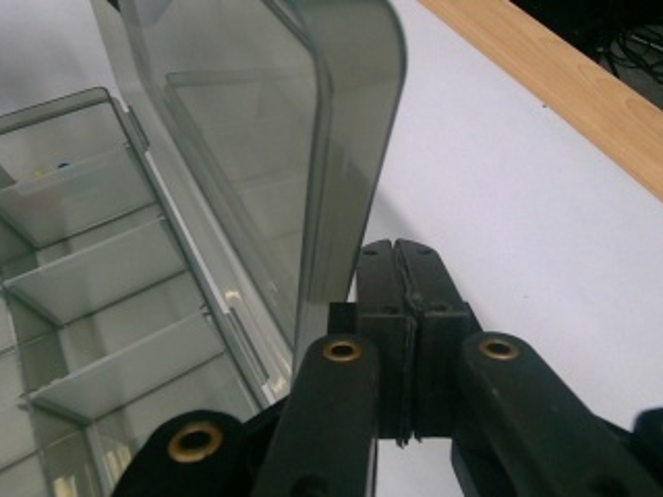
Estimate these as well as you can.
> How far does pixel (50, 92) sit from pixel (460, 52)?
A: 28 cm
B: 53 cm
A
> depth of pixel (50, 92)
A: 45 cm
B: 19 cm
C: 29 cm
C
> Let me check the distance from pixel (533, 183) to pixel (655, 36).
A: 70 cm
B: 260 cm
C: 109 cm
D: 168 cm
D
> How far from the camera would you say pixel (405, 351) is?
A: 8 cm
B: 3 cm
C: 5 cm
A
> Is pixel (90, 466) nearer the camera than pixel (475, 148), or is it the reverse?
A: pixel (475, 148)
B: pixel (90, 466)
B
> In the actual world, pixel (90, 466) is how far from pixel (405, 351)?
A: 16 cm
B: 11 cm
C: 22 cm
A
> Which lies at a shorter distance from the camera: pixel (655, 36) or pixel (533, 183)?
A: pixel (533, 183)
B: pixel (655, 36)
A
